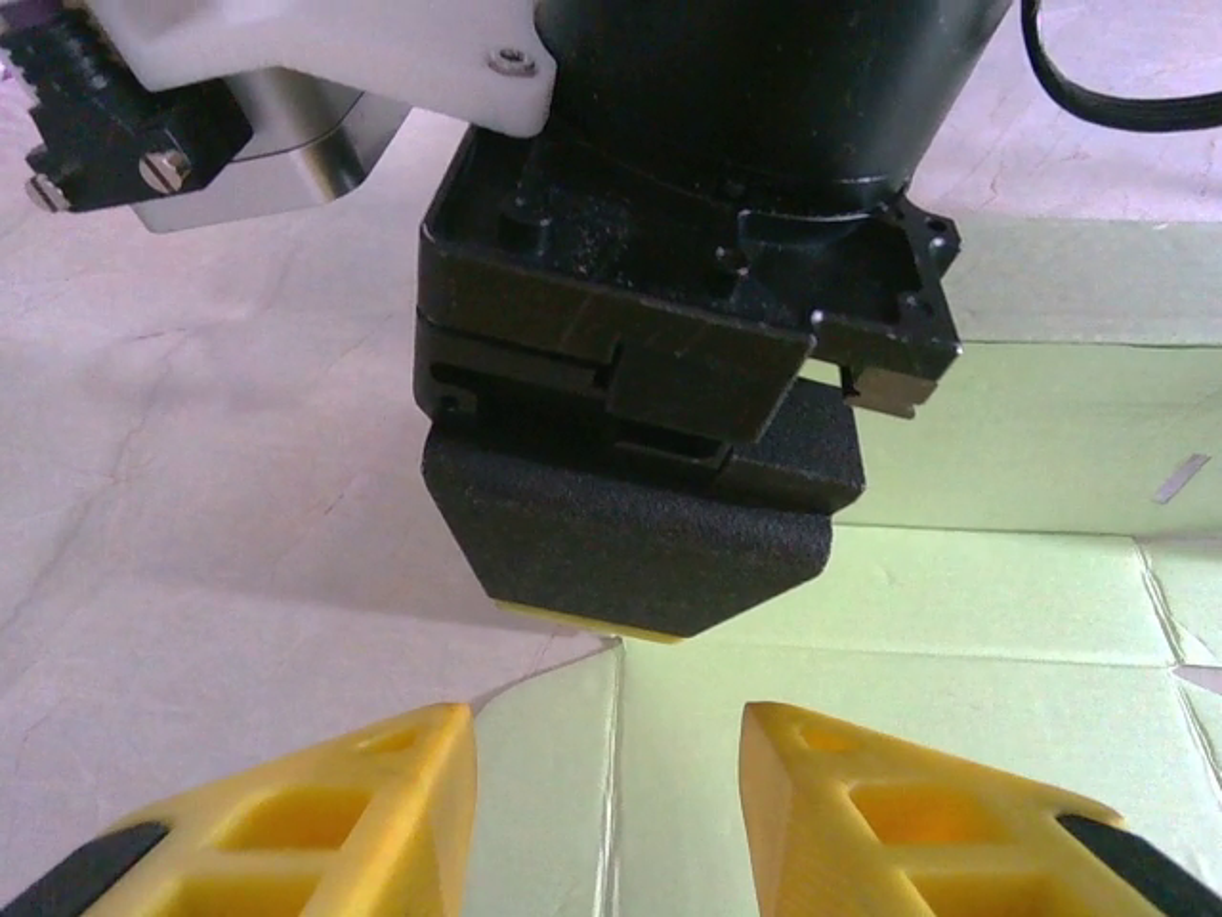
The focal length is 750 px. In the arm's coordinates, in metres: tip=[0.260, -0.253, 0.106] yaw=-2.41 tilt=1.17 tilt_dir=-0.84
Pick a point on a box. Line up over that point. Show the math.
Box: at (993, 631)
Where the gripper would land: (612, 896)
Offset right in the image ≈ 0.102 m
Offset up in the image ≈ 0.060 m
Image right, in the arm's axes = (cos(yaw), sin(yaw)) = (cos(-2.41), sin(-2.41)) = (-0.744, -0.668)
Image up, in the arm's axes = (-sin(yaw), cos(yaw)) = (0.668, -0.744)
Move = offset right × image right + offset up × image up = 0.102 × (-0.744, -0.668) + 0.060 × (0.668, -0.744) = (-0.036, -0.113) m
New position = tip + move = (0.260, -0.253) + (-0.036, -0.113) = (0.224, -0.366) m
Distance to move = √((-0.036)² + (-0.113)²) = 0.119 m
Lined up before moving (within 0.02 m)? 0.119 ≥ 0.02, so no
